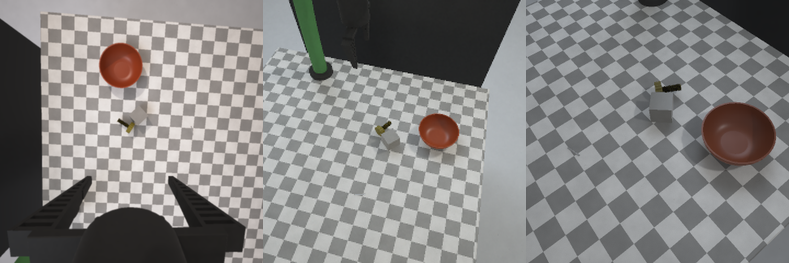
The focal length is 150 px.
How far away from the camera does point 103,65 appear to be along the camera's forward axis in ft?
1.501

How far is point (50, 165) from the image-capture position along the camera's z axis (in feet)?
1.708

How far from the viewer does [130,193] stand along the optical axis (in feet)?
1.740

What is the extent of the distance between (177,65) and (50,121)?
1.528 ft

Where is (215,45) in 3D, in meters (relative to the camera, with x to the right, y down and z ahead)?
(0.278, -0.283, 0.473)

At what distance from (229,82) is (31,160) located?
0.927 meters

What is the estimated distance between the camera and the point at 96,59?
48.1 centimetres

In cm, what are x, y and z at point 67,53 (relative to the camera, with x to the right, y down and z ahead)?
(-20.4, -25.1, 47.9)

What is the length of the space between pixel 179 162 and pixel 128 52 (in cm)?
40.7

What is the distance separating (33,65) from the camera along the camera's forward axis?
72.6cm

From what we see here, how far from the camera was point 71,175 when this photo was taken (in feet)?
1.719

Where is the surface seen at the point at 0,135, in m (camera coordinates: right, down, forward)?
(-0.491, 0.019, 0.565)

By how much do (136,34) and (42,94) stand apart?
367 mm

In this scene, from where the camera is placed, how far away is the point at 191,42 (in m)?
0.473

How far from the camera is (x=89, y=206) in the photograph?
1.760 feet

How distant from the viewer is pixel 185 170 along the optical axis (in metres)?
0.520

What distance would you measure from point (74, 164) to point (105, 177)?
118mm
